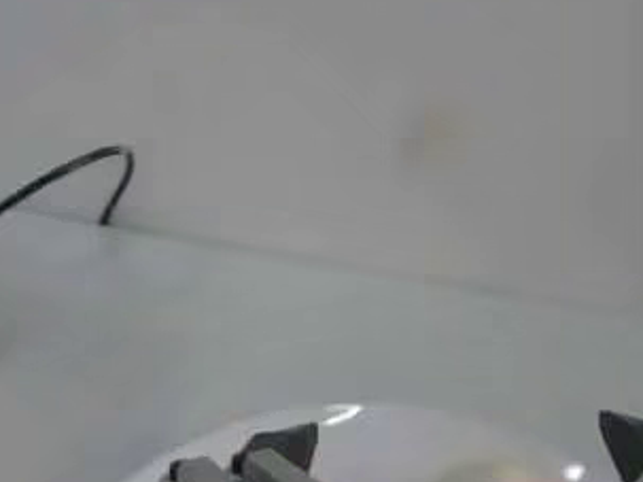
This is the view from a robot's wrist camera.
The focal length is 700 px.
The 3D distance between the spot at pixel 554,58 and the spot at pixel 192,7 comes to 31.6 centimeters.
Between the spot at pixel 9,466 and the spot at pixel 554,58, the greater distance from the camera belongs to the spot at pixel 554,58.
The range from the camera to the spot at pixel 637,124 is 55.8 centimeters.
Checking the spot at pixel 136,408 against the spot at pixel 423,319, the farther from the camera turns out to be the spot at pixel 423,319.
The spot at pixel 470,396 and the spot at pixel 136,408 sit about 25.6 centimeters from each other.
